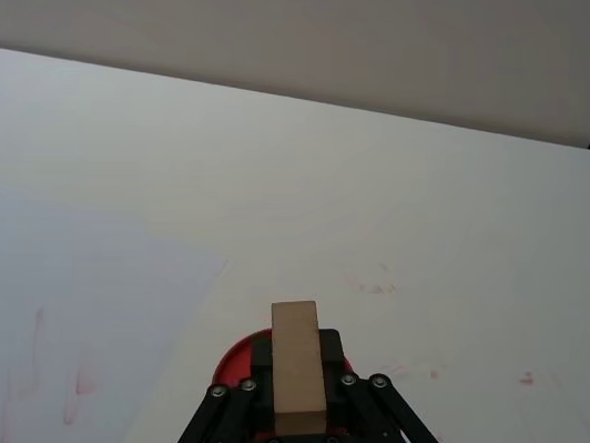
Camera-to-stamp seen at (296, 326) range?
156 mm.
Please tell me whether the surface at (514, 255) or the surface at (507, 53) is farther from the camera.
The surface at (507, 53).
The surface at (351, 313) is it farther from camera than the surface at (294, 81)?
No.
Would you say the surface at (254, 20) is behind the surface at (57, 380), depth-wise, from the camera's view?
Yes.
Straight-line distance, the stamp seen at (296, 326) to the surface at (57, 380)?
129 mm.
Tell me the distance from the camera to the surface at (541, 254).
272 mm.
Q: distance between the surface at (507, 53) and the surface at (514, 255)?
157 mm.
